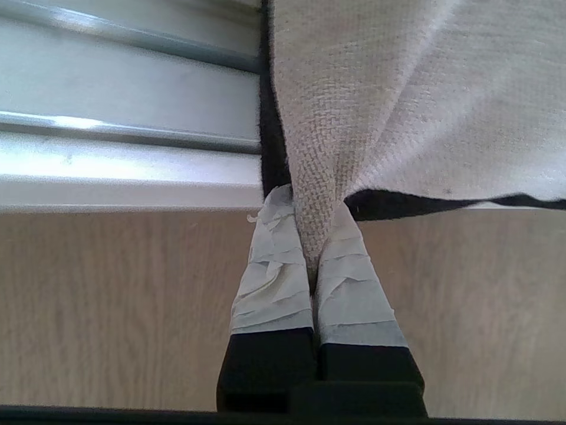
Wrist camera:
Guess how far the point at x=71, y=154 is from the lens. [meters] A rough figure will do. 0.18 m
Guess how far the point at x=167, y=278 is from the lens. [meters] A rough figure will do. 0.28 m
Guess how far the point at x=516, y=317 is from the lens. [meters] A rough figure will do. 0.66 m
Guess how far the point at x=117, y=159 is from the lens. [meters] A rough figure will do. 0.19 m
